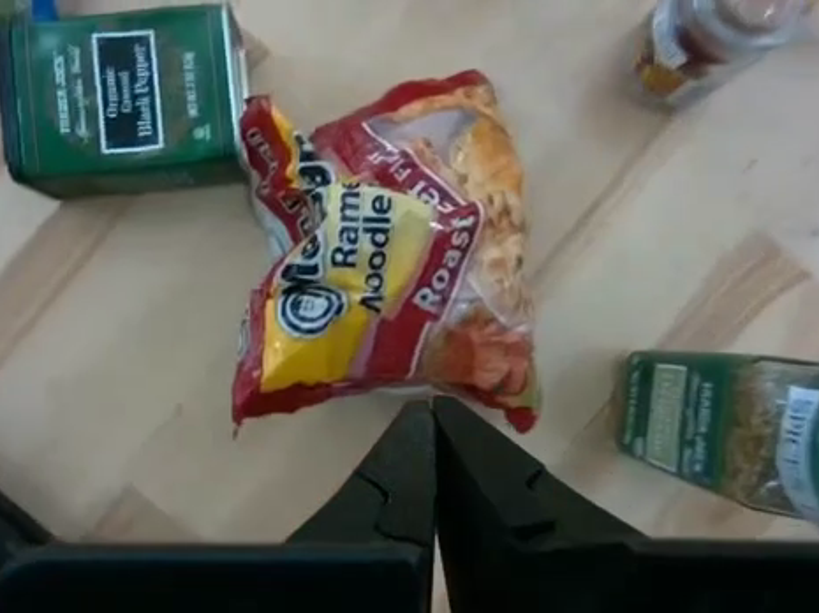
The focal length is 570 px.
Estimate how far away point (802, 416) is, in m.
0.138
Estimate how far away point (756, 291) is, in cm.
23.8
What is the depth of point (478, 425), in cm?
9.2
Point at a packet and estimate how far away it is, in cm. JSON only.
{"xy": [391, 307], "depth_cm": 18.3}
